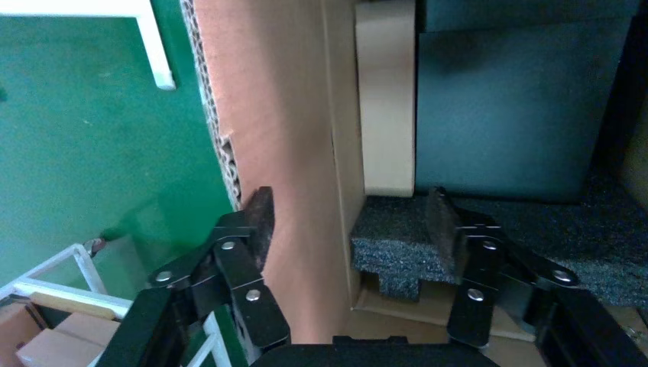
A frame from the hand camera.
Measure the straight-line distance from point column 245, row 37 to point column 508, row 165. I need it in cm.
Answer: That's roughly 29.0 centimetres.
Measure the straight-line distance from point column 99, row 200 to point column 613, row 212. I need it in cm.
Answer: That's roughly 172.1 centimetres.
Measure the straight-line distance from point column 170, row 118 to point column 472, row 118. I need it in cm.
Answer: That's roughly 104.9 centimetres.
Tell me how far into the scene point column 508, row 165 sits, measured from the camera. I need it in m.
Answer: It's roughly 0.330 metres from the lens.
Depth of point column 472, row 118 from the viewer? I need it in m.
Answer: I'd estimate 0.320 metres.
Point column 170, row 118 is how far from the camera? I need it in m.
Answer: Its depth is about 1.116 metres.
